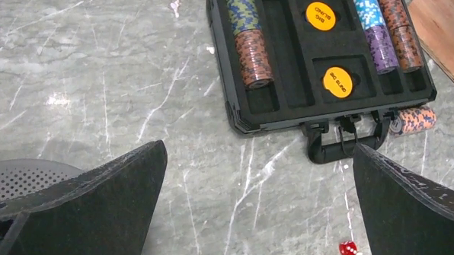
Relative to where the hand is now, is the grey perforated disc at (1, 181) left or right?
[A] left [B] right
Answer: [A]
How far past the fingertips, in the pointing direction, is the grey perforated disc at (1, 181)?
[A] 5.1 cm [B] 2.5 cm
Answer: [A]
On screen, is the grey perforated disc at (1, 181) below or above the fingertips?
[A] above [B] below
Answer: [B]
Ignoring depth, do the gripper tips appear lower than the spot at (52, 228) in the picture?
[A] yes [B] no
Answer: [B]
